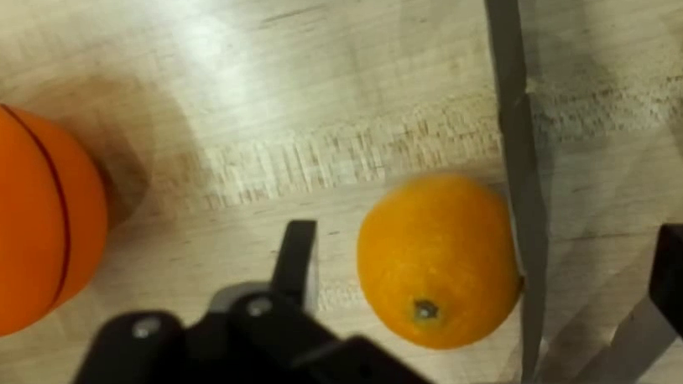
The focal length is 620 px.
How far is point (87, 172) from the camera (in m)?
0.232
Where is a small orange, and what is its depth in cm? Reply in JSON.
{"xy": [438, 274], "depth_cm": 17.6}
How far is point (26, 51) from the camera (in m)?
0.253
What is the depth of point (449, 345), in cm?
18.9
